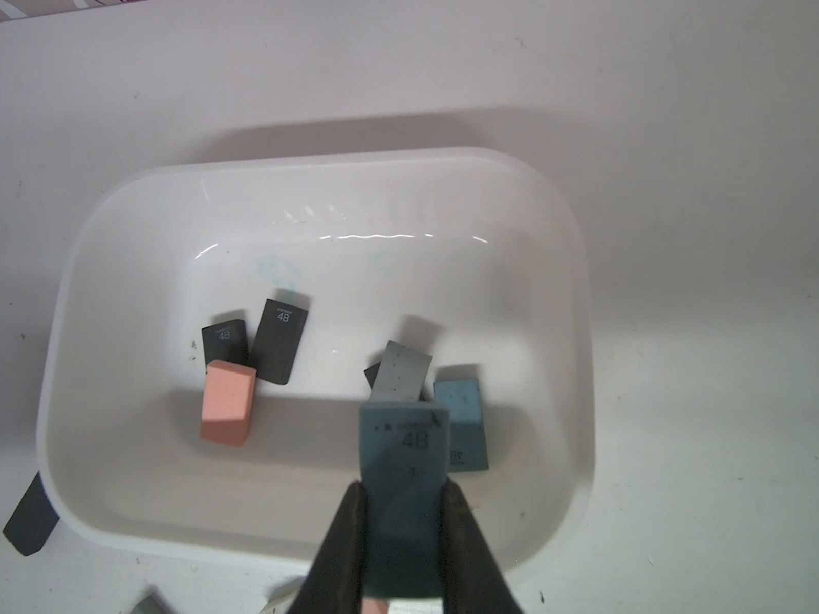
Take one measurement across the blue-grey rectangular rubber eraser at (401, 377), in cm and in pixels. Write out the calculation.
Physical size ≈ 2.5 cm
Opposite edges: (377, 370), (422, 384)
Apparent size = sqrt((422 - 377)^2 + (384 - 370)^2) = 47 px
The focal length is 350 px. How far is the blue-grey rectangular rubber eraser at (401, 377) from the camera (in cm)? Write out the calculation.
Distance from the camera = focal length * physical size / apparent size = 350 * 2.5 / 47 = 18.6 cm
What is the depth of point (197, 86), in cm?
26.1
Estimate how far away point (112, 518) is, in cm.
15.7
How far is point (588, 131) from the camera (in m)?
0.211
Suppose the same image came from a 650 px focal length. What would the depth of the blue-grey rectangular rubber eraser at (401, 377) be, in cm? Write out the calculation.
Distance from the camera = focal length * physical size / apparent size = 650 * 2.5 / 47 = 34.6 cm
